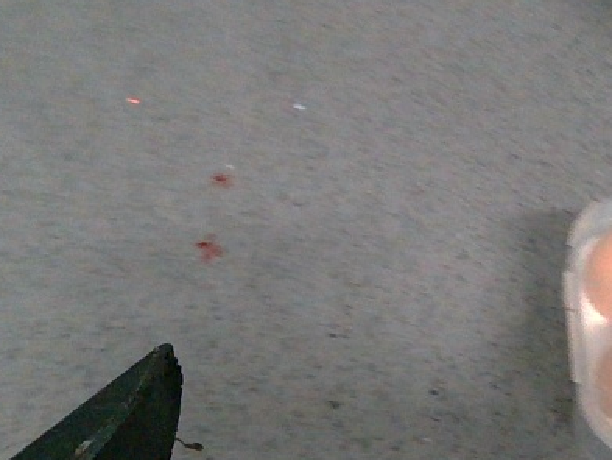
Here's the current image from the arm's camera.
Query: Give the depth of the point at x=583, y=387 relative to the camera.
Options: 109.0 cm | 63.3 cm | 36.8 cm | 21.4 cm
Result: 21.4 cm
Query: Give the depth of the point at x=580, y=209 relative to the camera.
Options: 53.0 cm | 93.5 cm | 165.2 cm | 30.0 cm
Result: 30.0 cm
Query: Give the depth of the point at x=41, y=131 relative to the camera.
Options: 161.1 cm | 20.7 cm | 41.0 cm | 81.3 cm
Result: 41.0 cm
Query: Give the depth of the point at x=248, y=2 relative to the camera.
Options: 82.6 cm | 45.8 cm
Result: 45.8 cm
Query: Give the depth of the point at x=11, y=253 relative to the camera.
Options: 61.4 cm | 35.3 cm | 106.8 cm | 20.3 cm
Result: 35.3 cm
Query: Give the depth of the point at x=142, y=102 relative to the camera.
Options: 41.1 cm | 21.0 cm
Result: 41.1 cm
